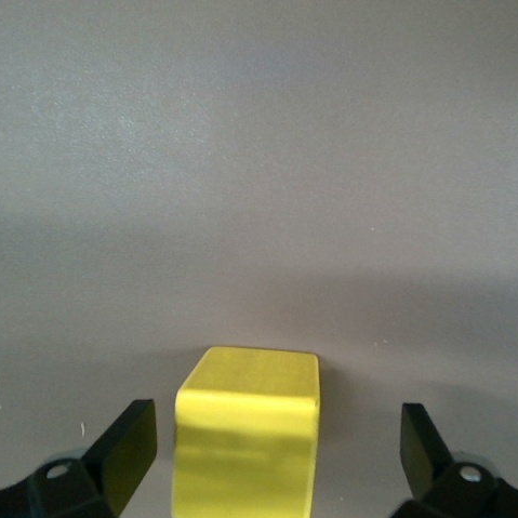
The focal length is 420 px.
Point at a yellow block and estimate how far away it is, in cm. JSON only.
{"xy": [248, 400], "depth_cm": 14.3}
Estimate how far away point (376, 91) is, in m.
0.177
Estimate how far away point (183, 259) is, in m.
0.185
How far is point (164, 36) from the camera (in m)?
0.175
